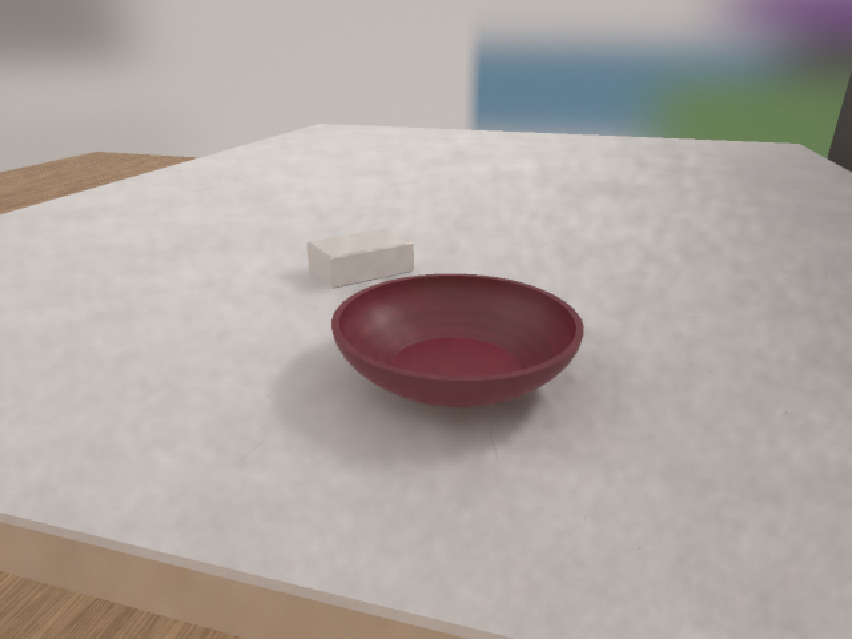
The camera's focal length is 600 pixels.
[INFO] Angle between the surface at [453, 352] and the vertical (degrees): 90°
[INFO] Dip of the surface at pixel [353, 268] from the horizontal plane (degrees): 90°
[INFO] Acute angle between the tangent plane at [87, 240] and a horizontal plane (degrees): 0°
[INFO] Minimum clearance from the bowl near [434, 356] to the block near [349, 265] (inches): 2.9 inches
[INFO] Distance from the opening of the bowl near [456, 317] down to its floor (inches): 1.1 inches
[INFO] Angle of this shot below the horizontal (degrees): 25°
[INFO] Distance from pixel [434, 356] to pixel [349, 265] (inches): 4.6 inches
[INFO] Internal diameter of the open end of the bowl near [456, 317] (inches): 4.3 inches
